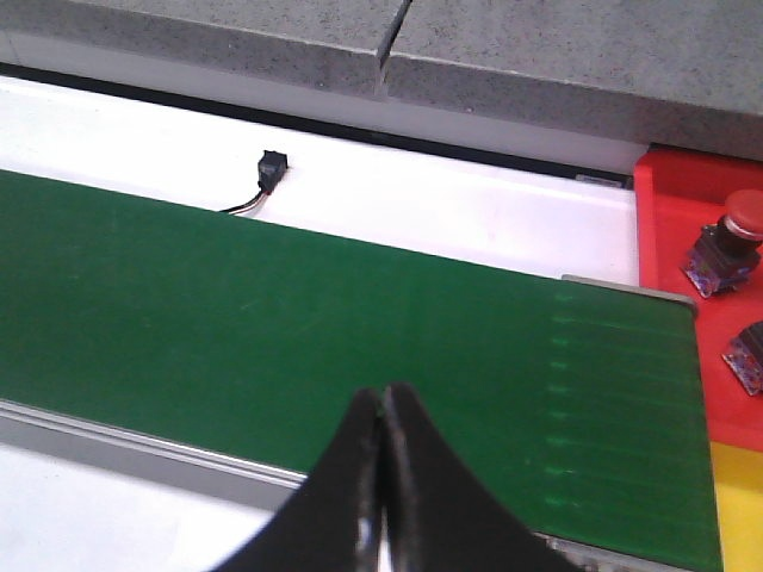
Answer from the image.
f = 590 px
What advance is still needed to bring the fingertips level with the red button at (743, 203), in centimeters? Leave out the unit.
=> 27.9
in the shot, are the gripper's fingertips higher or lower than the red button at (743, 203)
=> lower
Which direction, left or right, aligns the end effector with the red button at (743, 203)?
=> right
